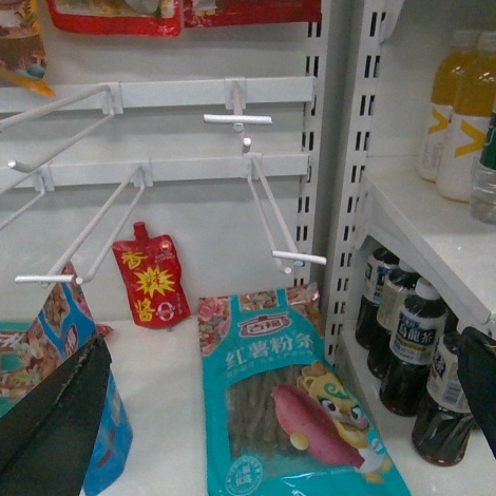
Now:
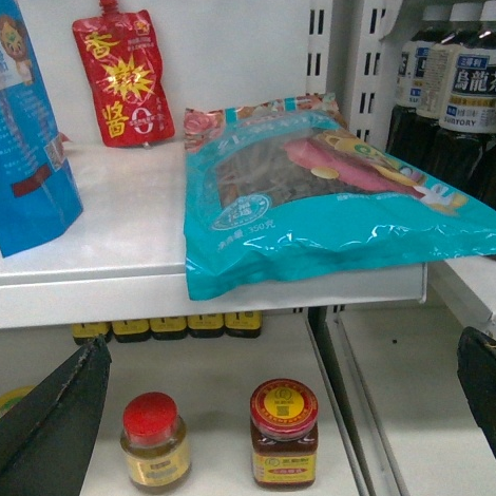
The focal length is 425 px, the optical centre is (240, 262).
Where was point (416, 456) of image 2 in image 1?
out of view
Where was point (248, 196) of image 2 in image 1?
[248, 457]
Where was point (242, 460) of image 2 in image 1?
out of view
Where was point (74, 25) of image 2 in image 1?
[114, 245]
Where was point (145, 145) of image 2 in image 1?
[168, 328]
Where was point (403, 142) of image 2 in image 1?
[369, 327]
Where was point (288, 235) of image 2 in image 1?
out of view
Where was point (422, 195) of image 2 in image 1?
[362, 461]
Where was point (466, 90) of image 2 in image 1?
[406, 337]
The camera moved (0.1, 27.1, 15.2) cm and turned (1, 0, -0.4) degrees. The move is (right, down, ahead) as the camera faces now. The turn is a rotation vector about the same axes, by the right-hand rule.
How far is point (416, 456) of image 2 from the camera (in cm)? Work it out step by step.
In image 1: out of view, so can't triangulate
Estimated depth: about 49.2 cm
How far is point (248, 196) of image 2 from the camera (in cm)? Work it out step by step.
In image 1: (248, 457)
Lens distortion: small
Without the rotation = (248, 457) rotated by (-1, 0, 0.4) degrees = (247, 466)
Shift in y = 466 - 196 = 270 px
Pixels from centre = 466 - 262 = 204 px
Depth = (focal length * move down - pixels from centre * move ahead) / shift = (425 * 27.1 - 204 * 15.2) / 270 = (11517.5 - 3100.8) / 270 = 8416.7 / 270 = 31.2 cm
